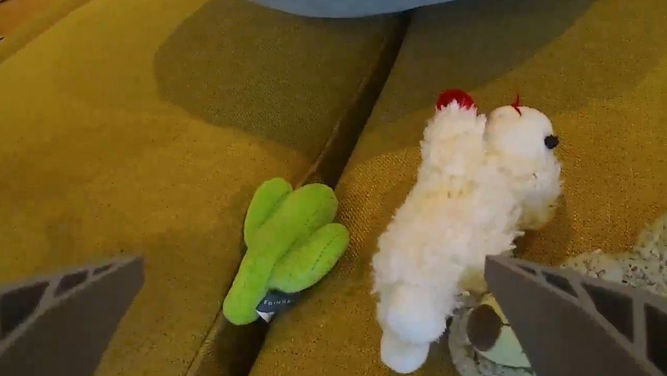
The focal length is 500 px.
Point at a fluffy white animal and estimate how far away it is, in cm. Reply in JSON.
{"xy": [489, 174], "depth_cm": 25.6}
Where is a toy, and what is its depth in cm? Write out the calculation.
Pixel: (297, 245)
Endpoints: (275, 314), (308, 184)
Size in pixels = sqrt((308 - 275)**2 + (314 - 184)**2) = 134 px
Actual size ~ 8.9 cm
Depth = focal length * actual size / size in pixels = 500 * 8.9 / 134 = 33.2 cm
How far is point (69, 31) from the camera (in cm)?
67.7
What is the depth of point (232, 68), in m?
0.49
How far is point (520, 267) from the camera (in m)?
0.10
